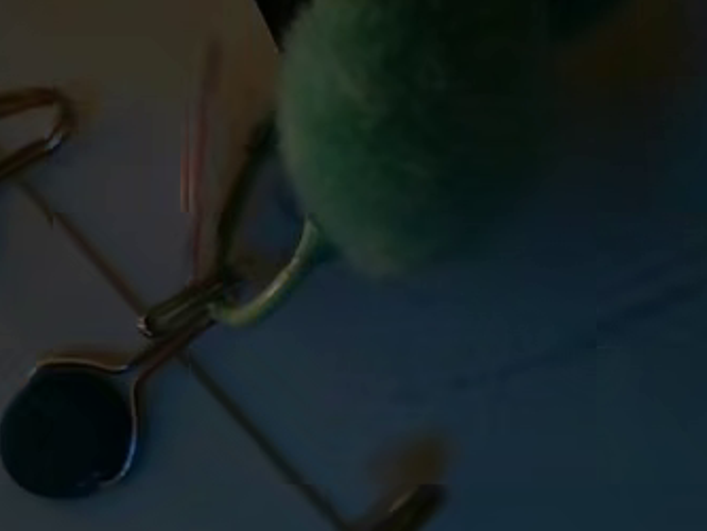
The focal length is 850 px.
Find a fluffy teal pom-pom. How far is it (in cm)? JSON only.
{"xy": [412, 92], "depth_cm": 6.8}
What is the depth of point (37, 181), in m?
0.180
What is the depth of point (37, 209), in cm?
17.9
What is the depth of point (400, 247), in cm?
7.4
